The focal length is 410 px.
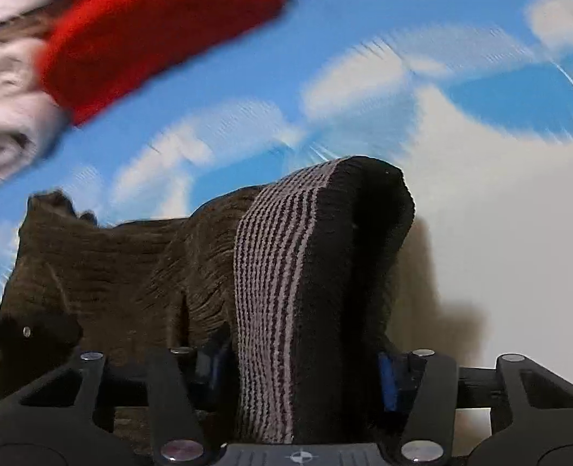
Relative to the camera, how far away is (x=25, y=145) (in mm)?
873

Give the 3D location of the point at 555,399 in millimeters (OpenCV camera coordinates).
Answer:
(57, 36, 67)

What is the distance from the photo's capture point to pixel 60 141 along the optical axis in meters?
0.912

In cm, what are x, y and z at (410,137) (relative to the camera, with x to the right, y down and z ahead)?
(11.2, -8.6, 34.9)

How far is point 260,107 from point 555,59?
0.366 meters

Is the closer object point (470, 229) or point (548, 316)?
point (548, 316)

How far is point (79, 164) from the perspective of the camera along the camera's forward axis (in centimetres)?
71.7

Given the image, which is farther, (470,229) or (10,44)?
(10,44)

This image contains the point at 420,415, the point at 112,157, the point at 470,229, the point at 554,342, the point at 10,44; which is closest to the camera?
the point at 420,415

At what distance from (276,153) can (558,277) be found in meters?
0.301

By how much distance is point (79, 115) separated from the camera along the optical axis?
874mm

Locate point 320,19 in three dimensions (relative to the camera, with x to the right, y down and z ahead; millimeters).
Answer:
(59, -384, 660)

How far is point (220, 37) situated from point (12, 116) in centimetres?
54.4

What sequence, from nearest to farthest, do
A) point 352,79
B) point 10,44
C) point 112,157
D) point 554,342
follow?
point 554,342
point 352,79
point 112,157
point 10,44

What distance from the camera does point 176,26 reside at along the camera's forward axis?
2.428 ft

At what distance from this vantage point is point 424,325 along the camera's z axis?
0.232 m

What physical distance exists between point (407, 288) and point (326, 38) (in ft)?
1.558

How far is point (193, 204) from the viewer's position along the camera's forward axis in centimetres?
43.2

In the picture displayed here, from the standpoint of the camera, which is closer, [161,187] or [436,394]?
[436,394]

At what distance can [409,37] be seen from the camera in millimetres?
482

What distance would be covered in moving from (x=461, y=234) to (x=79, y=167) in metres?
0.696

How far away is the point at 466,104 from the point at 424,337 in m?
0.238

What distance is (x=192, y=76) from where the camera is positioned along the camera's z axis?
74.4 cm
